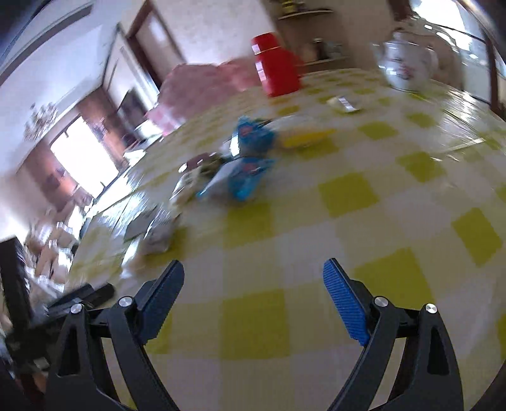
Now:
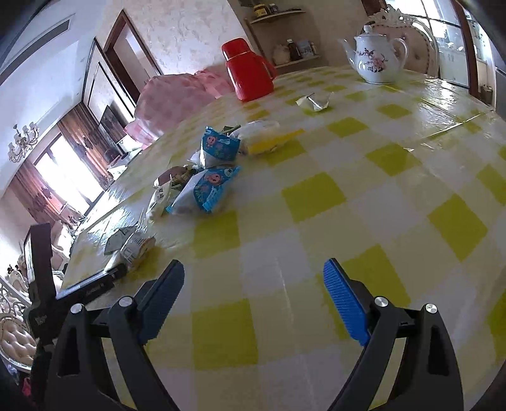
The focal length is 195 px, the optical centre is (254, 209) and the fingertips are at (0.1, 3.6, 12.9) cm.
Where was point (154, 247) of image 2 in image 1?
[180, 233]
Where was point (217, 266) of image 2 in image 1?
[249, 256]
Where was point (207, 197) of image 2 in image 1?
[240, 186]
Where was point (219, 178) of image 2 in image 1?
[254, 168]
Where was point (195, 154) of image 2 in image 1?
[224, 143]
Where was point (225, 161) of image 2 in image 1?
[259, 152]
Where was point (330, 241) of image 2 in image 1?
[363, 239]
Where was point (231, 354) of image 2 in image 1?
[262, 344]
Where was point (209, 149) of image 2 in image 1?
[244, 139]
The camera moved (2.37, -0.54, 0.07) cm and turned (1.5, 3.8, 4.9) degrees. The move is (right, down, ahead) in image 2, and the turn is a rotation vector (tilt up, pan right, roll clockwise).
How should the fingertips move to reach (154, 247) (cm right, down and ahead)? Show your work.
Match in image 1: (180, 233)
Lens distortion: too large to triangulate
Estimated depth: about 24.2 cm
Right of the camera: about -13.8 cm
Down from the camera: about 5.2 cm
Offset = (right, down, depth) - fingertips = (-13.8, 5.2, 24.2) - (0.1, 3.6, 12.9) = (-13.9, 1.6, 11.3) cm
Is that point where the fingertips would close? no
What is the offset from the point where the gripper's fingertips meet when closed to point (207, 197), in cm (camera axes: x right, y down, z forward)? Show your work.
Match in image 1: (240, 186)
Lens distortion: too large to triangulate
Estimated depth: about 21.4 cm
Right of the camera: about -5.3 cm
Down from the camera: about -1.4 cm
Offset = (right, down, depth) - fingertips = (-5.3, -1.4, 21.4) - (0.1, 3.6, 12.9) = (-5.4, -5.0, 8.5) cm
Is that point where the fingertips would close? no
